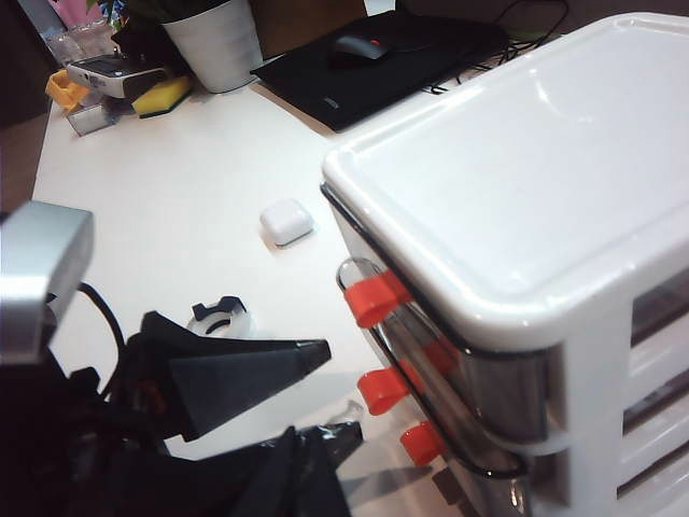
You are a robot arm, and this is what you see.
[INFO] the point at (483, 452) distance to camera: 15.8 cm
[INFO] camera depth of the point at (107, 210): 63.6 cm
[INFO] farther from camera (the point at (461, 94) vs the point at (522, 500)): the point at (461, 94)
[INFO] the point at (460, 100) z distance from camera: 20.5 cm
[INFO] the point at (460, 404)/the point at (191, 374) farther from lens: the point at (191, 374)
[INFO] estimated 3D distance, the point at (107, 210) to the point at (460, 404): 60.3 cm
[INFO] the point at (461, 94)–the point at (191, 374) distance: 16.8 cm
